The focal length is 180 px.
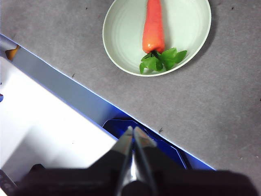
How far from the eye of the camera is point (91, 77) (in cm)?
37.9

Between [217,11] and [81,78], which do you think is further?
[81,78]

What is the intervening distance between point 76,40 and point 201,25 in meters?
0.26

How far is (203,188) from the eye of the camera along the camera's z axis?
5.4 centimetres

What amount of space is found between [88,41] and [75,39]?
0.03m

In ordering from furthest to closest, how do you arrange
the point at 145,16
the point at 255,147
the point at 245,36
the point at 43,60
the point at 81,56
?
1. the point at 43,60
2. the point at 81,56
3. the point at 145,16
4. the point at 245,36
5. the point at 255,147

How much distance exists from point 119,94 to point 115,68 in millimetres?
53

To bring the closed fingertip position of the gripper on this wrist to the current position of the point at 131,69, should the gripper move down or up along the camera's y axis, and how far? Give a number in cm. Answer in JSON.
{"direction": "up", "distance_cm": 7.8}

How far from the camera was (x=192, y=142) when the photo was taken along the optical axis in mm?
300

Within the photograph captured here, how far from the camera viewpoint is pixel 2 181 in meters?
0.40

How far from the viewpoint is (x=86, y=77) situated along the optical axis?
0.38 metres

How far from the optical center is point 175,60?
1.028ft

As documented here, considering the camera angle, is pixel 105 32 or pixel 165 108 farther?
pixel 105 32

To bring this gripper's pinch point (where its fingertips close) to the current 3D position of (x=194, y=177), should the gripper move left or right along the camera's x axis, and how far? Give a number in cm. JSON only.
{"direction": "right", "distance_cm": 1.8}

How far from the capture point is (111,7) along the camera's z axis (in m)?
0.36

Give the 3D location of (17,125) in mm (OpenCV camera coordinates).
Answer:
(-276, 66, 436)

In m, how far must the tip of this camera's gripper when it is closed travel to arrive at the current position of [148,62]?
0.20

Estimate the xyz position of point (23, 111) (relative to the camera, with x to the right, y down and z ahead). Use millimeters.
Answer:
(-261, 33, 436)

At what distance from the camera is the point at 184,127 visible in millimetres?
308

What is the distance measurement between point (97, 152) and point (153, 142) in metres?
0.27

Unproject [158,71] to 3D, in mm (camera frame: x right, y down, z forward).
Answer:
(44, -45, 324)

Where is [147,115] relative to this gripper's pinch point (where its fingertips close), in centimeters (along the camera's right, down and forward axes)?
(2.4, 0.7, 19.7)

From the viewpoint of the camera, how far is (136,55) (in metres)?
0.35

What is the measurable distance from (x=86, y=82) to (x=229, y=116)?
0.27 metres

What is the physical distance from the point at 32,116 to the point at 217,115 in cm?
39.2

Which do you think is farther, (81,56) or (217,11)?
(81,56)

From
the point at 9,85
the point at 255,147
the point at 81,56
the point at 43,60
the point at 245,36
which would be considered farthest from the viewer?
the point at 9,85
